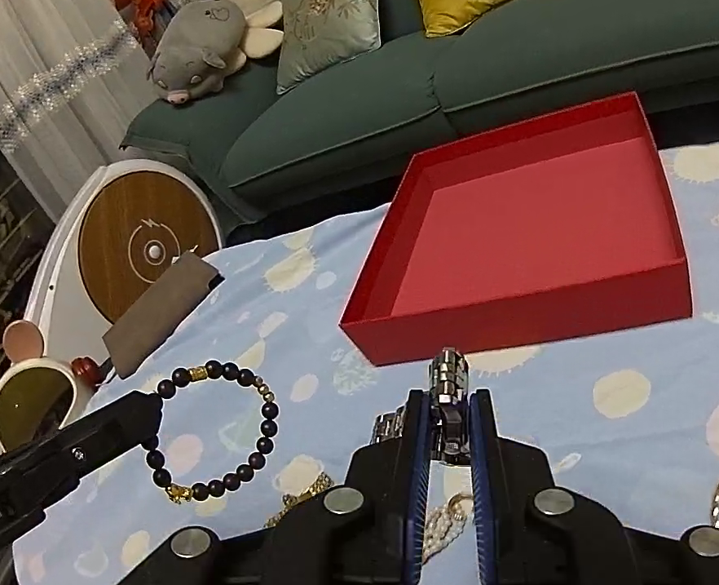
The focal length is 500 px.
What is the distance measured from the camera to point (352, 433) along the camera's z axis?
35.4cm

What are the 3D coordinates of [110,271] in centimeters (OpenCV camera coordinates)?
(-64.7, -4.7, 118.3)

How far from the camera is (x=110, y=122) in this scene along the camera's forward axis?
61.12 inches

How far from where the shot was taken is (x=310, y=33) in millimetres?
1388

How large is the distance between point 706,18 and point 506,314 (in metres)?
0.764

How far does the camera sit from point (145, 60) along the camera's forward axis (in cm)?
160.7

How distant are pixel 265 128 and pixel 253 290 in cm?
86.0

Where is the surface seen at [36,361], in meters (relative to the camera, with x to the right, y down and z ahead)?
(-0.583, 0.124, 0.755)

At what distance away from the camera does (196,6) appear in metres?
1.398

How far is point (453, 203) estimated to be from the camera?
498mm

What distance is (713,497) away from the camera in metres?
0.181

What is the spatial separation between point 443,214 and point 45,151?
1.484 m

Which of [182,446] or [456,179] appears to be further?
[456,179]

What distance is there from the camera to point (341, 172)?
4.076 ft

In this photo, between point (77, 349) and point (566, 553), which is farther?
point (77, 349)

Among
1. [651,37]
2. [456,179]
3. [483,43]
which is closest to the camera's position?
[456,179]

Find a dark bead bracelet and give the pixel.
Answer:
[213, 429]

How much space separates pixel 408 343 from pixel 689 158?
0.286 metres
